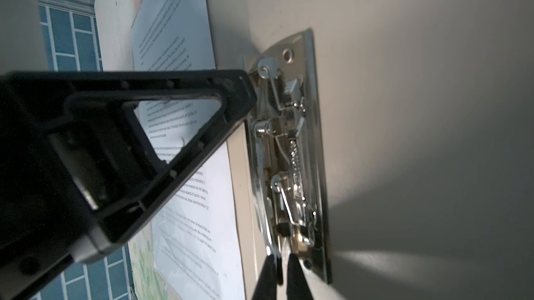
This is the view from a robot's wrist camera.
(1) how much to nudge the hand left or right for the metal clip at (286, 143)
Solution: right by 5 mm
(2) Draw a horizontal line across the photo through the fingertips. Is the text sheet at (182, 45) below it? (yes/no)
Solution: no
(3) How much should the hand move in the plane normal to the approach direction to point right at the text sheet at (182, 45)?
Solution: left by 74 mm / up by 78 mm
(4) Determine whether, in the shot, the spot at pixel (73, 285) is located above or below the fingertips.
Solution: below
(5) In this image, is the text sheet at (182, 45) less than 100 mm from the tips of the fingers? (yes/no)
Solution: no
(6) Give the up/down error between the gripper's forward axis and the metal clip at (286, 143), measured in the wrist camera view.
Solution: up by 46 mm
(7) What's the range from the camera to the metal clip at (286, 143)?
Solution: 94 mm
